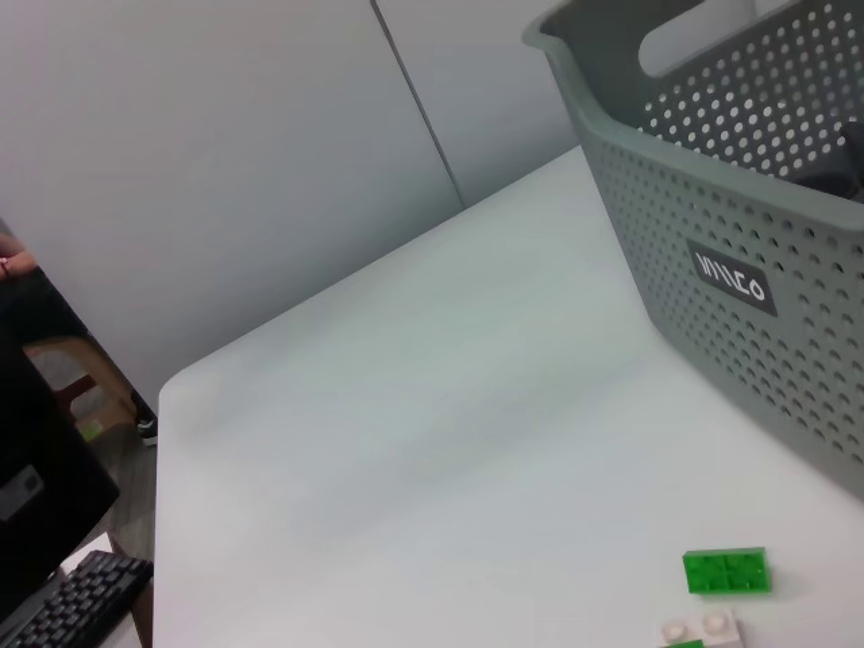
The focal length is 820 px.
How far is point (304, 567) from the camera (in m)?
0.47
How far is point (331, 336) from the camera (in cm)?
69.2
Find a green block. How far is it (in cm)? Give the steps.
Pixel: (728, 570)
Endpoints: (725, 550), (728, 594)
Size in the image = sqrt((728 - 725)^2 + (594 - 550)^2) = 44 px
Physical size: about 1.7 cm
Depth = focal length * physical size / size in the image = 820 * 1.7 / 44 = 31.7 cm
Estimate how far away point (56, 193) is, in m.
0.75
